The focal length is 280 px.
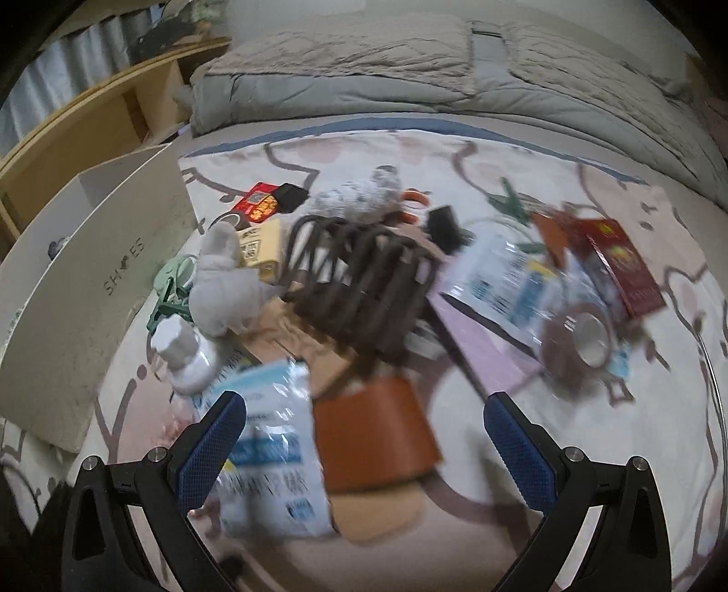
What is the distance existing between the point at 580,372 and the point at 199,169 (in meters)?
0.518

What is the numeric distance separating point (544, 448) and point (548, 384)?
0.091 metres

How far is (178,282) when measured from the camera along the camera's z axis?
0.215m

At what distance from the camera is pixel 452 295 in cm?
15.4

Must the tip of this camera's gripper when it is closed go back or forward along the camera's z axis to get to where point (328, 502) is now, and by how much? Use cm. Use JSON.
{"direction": "back", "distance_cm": 2.2}

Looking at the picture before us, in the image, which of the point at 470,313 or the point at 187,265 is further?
the point at 187,265

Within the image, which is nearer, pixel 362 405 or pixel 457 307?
pixel 362 405

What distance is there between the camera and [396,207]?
8.65 inches

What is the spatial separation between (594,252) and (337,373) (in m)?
0.189

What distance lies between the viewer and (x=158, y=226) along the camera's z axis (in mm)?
221

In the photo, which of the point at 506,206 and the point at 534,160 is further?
the point at 534,160

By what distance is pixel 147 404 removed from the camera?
0.494 ft

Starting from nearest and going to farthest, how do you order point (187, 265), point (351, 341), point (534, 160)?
point (351, 341) < point (187, 265) < point (534, 160)

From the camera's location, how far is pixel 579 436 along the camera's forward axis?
0.116 metres

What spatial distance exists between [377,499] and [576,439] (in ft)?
0.382

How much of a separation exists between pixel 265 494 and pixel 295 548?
0.113 ft

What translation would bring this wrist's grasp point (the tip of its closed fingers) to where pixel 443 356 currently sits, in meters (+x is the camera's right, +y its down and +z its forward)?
(0.044, -0.012, 0.030)

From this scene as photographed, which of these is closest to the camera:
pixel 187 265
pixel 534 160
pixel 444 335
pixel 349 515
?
pixel 349 515

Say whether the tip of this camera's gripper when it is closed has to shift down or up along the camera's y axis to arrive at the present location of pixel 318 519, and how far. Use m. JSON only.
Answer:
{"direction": "down", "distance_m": 0.055}

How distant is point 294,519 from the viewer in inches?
3.92

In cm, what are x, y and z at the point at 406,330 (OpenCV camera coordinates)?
(1.7, 0.7, 11.8)

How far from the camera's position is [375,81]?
1.530ft

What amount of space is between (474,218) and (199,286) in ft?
0.734

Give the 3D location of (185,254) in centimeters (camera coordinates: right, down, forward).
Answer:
(-18.0, -5.8, 23.4)

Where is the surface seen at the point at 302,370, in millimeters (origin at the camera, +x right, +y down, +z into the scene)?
(-32, 28, 137)

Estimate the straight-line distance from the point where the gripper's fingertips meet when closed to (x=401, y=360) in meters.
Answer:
0.037

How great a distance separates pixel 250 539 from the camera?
0.332 feet
